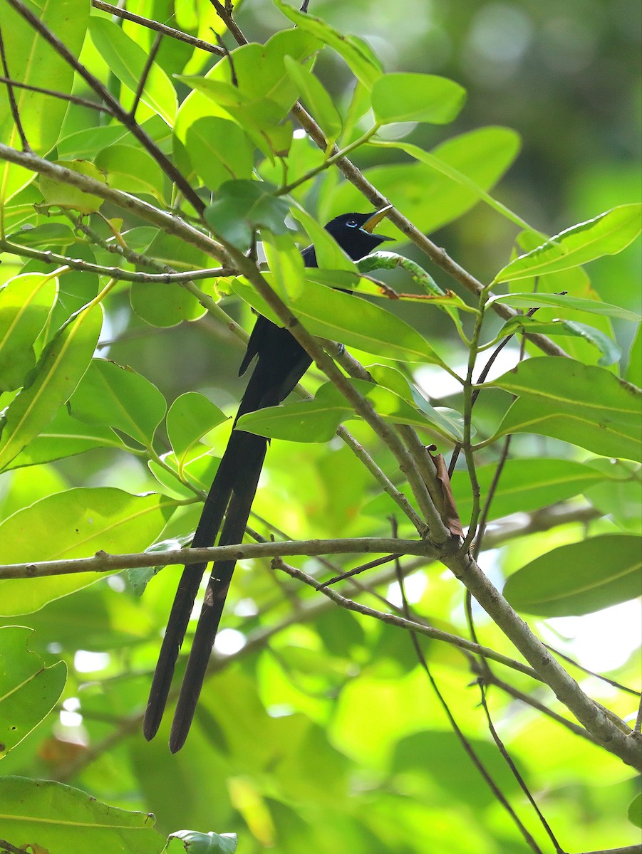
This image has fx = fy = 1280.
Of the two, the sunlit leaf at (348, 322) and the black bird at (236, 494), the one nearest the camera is the sunlit leaf.
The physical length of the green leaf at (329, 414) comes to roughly 10.2cm.
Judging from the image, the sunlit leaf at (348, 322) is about 10.9cm long.
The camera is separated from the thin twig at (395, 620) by 70.7cm.
